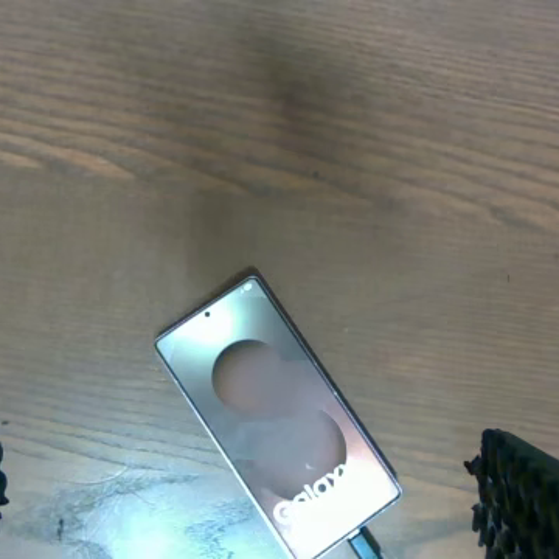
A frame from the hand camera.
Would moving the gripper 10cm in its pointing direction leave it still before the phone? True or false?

True

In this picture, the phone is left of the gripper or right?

Easy: right.

